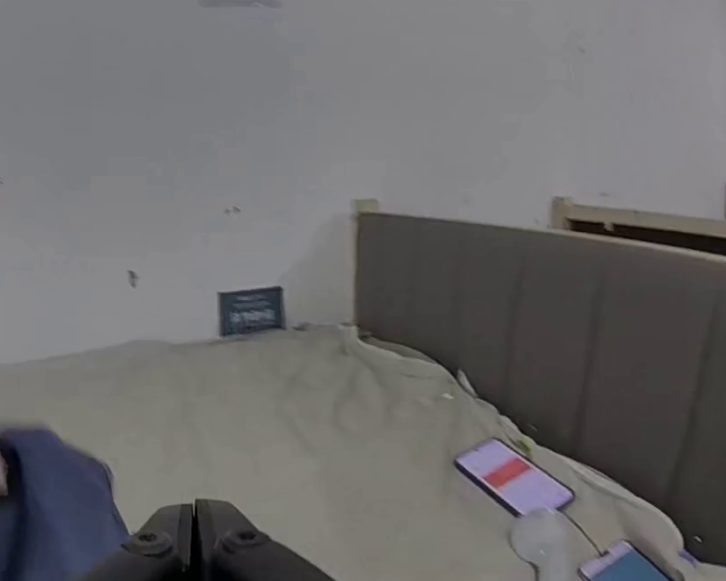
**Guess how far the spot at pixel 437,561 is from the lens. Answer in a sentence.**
The camera is separated from the spot at pixel 437,561 by 49 cm.

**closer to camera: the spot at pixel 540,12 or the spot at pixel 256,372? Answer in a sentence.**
Checking the spot at pixel 540,12 against the spot at pixel 256,372, the one with less depth is the spot at pixel 256,372.

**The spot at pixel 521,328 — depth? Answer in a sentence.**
The z-distance from the camera to the spot at pixel 521,328 is 74 cm.

